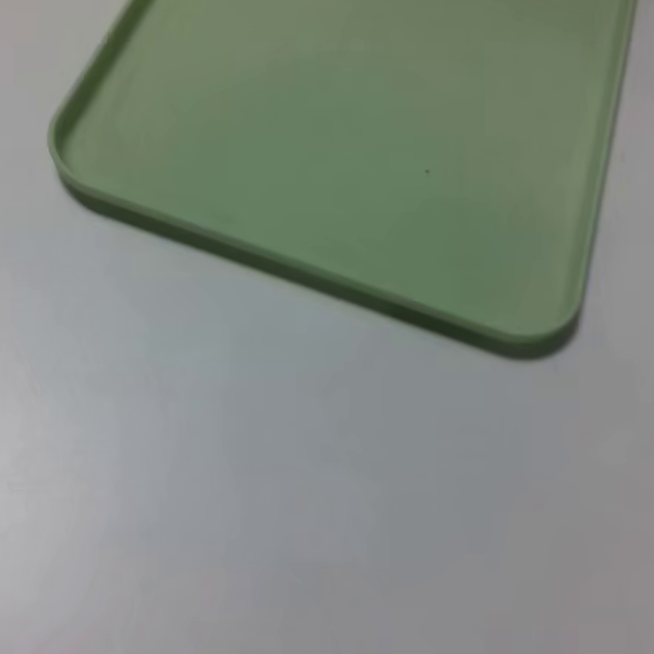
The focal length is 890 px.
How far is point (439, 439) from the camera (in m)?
0.38
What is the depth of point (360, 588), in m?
0.34
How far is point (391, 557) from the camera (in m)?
0.35
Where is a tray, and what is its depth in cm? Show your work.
Location: (370, 111)
Opposite edges: (91, 64), (607, 157)
Size in pixels = sqrt((607 - 91)^2 + (157 - 64)^2) = 524 px
Actual size ≈ 26.2 cm
Depth = focal length * actual size / size in pixels = 890 * 26.2 / 524 = 44.5 cm
